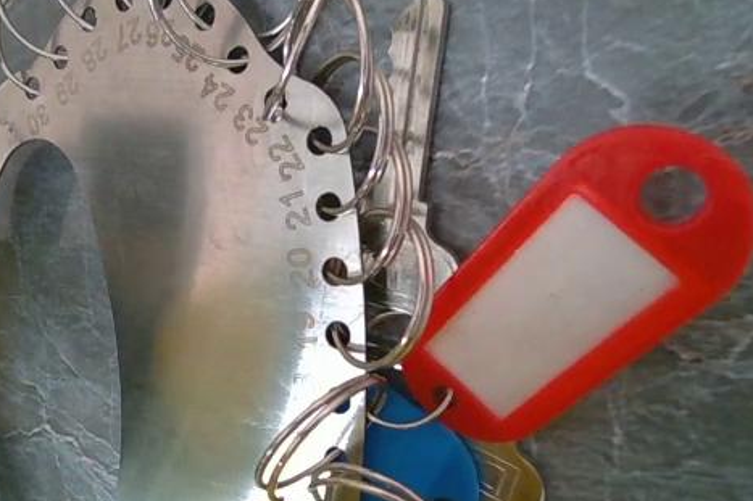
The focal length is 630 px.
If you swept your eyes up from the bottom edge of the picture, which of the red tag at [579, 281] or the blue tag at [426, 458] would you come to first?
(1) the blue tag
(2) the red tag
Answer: (1) the blue tag
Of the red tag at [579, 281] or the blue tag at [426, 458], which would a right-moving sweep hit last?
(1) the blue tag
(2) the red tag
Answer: (2) the red tag
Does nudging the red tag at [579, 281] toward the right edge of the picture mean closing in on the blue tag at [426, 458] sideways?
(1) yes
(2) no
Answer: (2) no
